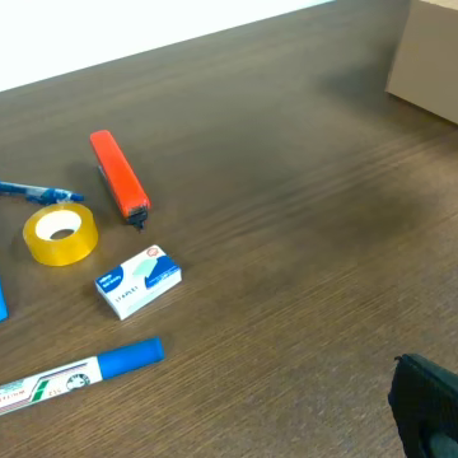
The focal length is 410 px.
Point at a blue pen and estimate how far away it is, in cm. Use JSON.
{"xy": [46, 196], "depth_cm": 36.6}
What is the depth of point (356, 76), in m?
0.52
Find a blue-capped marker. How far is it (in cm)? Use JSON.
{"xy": [127, 358], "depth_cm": 24.2}
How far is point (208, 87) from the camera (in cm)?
52.2
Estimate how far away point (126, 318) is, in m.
0.28
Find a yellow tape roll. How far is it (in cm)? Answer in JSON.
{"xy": [62, 216], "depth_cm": 33.1}
